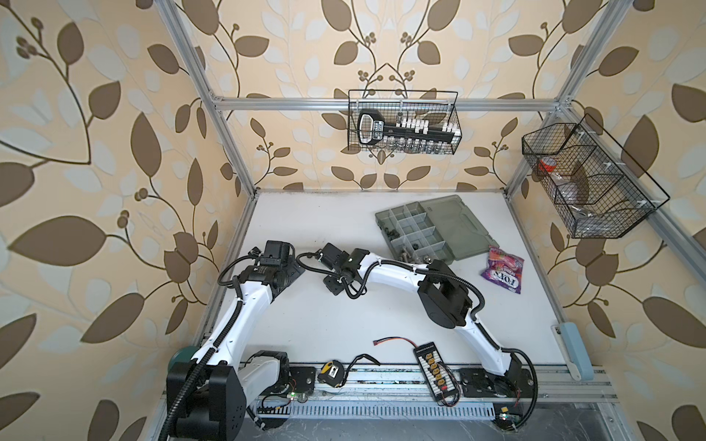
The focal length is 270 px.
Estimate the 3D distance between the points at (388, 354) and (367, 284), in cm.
27.7
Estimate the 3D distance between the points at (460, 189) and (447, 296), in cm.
77.7
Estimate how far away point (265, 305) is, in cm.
55.5
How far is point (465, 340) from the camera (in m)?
0.623
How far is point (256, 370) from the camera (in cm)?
56.9
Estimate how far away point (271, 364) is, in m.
0.636
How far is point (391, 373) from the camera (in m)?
0.773
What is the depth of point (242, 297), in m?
0.527
